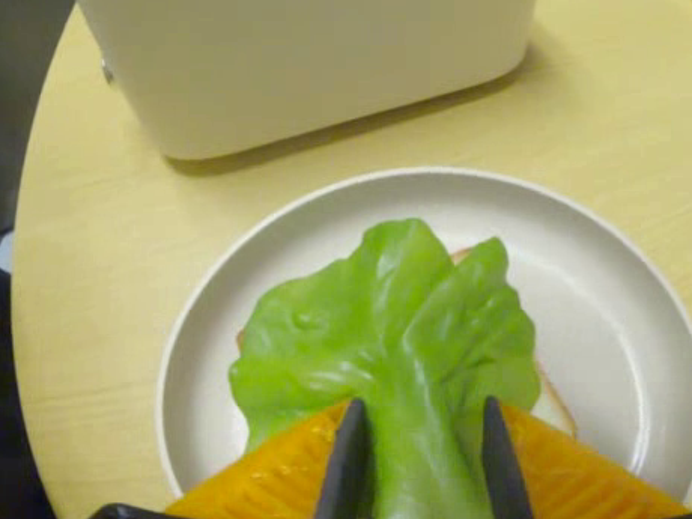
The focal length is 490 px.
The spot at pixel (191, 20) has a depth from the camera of 16.3 centimetres.
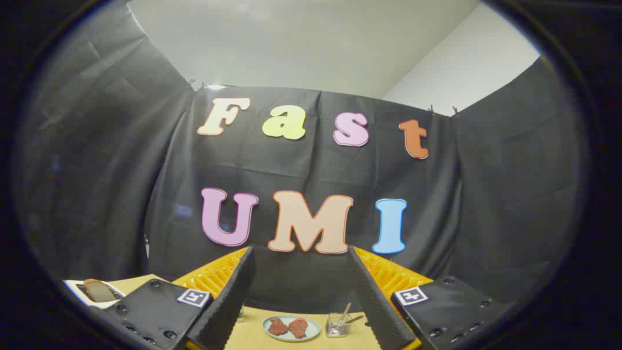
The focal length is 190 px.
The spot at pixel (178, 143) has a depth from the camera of 85.6 centimetres.
